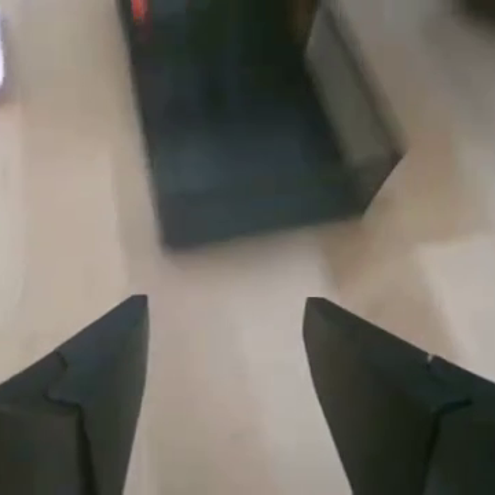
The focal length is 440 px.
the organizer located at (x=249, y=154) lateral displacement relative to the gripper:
Right 2.4 cm.
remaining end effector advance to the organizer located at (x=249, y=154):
14.5 cm.
